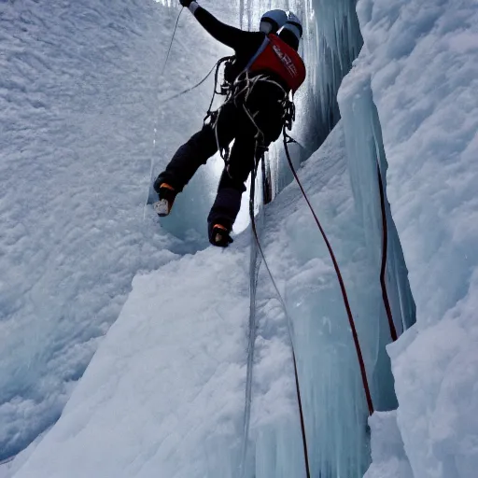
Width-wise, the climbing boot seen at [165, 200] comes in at 0.10 metres.
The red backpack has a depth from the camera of 4.60 metres.
